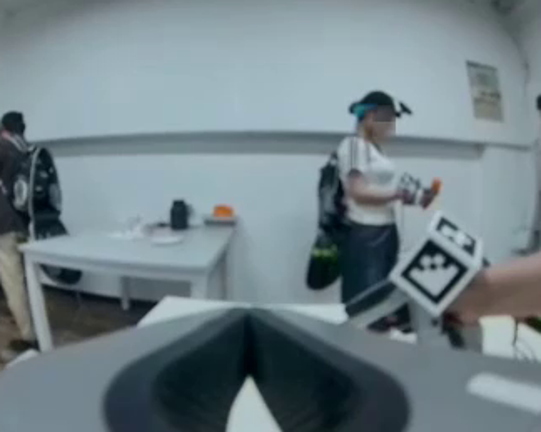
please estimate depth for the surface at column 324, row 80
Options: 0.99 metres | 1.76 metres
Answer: 1.76 metres
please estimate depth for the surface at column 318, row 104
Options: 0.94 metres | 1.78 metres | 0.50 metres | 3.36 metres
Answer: 1.78 metres
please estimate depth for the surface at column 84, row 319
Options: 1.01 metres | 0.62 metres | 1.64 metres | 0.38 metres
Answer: 1.64 metres
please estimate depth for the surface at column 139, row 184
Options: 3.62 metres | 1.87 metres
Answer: 1.87 metres
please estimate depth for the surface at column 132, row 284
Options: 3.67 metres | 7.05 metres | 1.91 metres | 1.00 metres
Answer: 1.91 metres
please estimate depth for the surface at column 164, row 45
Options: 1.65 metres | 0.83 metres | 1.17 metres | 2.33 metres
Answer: 1.65 metres
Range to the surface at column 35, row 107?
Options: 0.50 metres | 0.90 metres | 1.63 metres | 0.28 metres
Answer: 1.63 metres
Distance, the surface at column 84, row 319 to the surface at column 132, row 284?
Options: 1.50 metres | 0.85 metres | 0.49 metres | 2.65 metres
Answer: 0.49 metres
